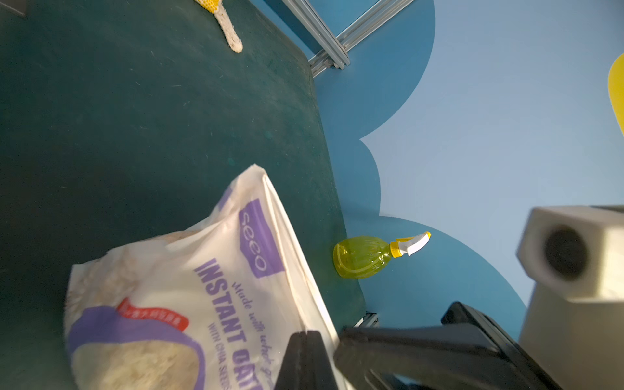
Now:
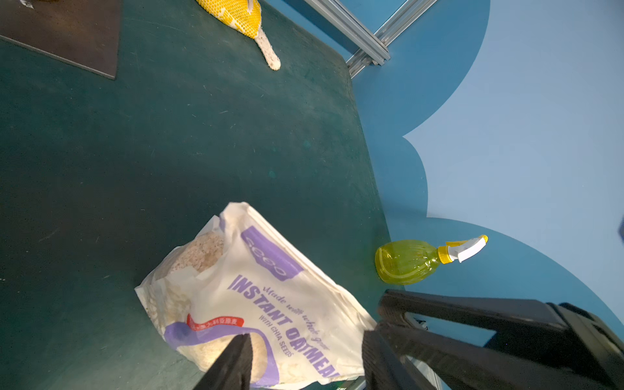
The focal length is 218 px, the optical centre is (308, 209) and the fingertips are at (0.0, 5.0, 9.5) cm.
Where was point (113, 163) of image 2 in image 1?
[18, 125]
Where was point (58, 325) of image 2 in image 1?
out of view
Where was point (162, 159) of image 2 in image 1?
[92, 129]
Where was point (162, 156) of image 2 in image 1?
[94, 125]
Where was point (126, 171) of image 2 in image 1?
[38, 137]
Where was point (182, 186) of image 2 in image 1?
[120, 163]
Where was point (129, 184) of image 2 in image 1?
[43, 154]
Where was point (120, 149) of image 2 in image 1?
[30, 107]
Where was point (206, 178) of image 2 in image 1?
[152, 158]
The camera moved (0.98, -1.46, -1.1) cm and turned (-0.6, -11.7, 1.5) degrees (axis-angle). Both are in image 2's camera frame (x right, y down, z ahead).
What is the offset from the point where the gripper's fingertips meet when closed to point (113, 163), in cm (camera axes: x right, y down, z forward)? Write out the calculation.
Match in image 1: (18, 125)
Lens distortion: small
With the camera's turn undone = (18, 125) rotated by (0.6, 11.7, -1.5) degrees = (114, 145)
Parallax in y = 145 - 163 = -18 px
Pixels from centre = 145 - 209 = -64 px
Depth = (focal length * move down - pixels from centre * move ahead) / parallax = (218 * (-1.46) - (-64) * (-1.1)) / (-18) = (-318.28 - 70.4) / (-18) = -388.68 / (-18) = 21.6 cm
Right of the camera ~ -19.3 cm
Down from the camera ~ -4.3 cm
From the fingertips = (right, down, depth) - fingertips = (-19.3, -4.3, 21.6) - (0.0, 5.0, 9.5) = (-19.3, -9.3, 12.1) cm
Would closing now pinch that exact spot? no
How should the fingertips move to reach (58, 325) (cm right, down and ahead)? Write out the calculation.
Match in image 1: out of view, so can't triangulate
Depth by eye ~ 17.3 cm
Right of the camera ~ -19.9 cm
Down from the camera ~ 8.5 cm
From the fingertips = (right, down, depth) - fingertips = (-19.9, 8.5, 17.3) - (0.0, 5.0, 9.5) = (-19.9, 3.5, 7.8) cm
Would closing now pinch that exact spot? no
